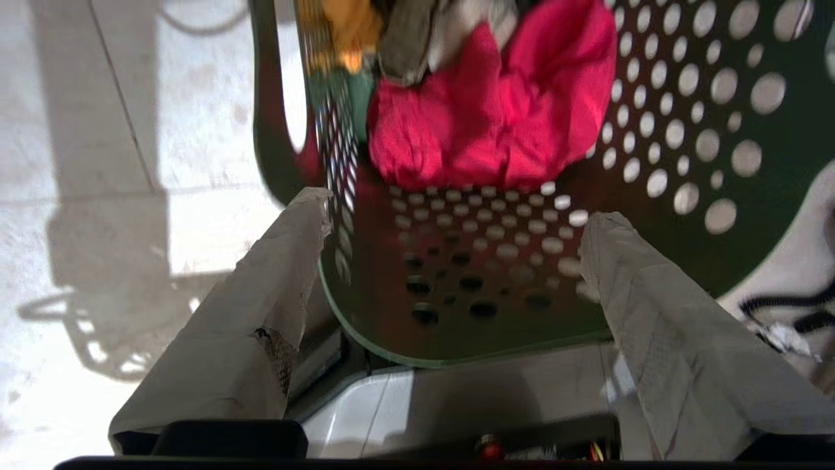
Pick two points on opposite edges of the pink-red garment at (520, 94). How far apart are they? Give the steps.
Physical size ≈ 20.4 cm
Endpoints: (375, 96), (609, 93)
Size in the image = √((609 - 375)² + (96 - 93)²) = 234 px
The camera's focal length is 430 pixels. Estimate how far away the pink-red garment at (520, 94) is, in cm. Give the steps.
Distance from the camera = focal length · physical size / size in the image = 430 · 20.4 / 234 = 37.5 cm
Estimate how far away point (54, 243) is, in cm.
48.3
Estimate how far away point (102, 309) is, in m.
0.537
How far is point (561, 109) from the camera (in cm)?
36.2
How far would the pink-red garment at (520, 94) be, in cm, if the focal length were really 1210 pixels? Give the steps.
Distance from the camera = focal length · physical size / size in the image = 1210 · 20.4 / 234 = 105.5 cm
